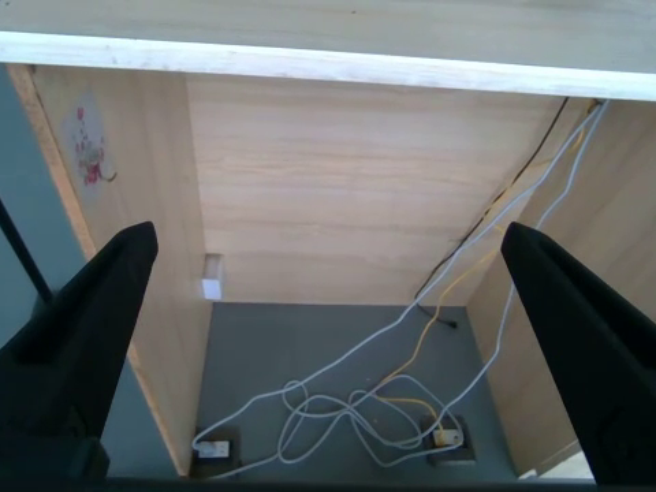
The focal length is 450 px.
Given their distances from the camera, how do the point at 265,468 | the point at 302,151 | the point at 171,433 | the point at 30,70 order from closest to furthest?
the point at 30,70, the point at 171,433, the point at 302,151, the point at 265,468

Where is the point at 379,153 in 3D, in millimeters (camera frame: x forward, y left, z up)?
(950, -104, 186)

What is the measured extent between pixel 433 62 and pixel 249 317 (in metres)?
1.079

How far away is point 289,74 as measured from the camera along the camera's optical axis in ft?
0.839

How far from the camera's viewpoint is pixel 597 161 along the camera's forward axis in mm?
891

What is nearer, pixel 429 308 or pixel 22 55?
pixel 22 55

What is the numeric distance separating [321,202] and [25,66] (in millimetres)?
787

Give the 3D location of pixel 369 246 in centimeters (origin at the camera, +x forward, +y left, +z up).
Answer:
(115.4, -10.3, -0.3)

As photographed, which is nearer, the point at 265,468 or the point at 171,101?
the point at 171,101

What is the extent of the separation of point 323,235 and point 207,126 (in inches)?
15.19

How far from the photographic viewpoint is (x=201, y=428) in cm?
106.1

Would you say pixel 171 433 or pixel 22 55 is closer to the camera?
pixel 22 55

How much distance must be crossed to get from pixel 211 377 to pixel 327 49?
1.026 meters

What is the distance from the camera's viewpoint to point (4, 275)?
1.241 metres

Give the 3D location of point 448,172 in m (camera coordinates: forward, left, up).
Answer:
(1.000, -0.256, 0.154)

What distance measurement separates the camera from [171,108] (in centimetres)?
68.4

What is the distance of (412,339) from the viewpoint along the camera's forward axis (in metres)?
1.278

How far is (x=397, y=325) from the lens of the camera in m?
1.298

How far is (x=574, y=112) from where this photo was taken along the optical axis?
2.948 ft

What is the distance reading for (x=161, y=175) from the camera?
623 millimetres

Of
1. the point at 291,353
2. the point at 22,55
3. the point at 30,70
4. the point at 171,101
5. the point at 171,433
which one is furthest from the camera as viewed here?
the point at 291,353

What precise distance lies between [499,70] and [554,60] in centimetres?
3.7

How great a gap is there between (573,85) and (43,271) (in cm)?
141.7
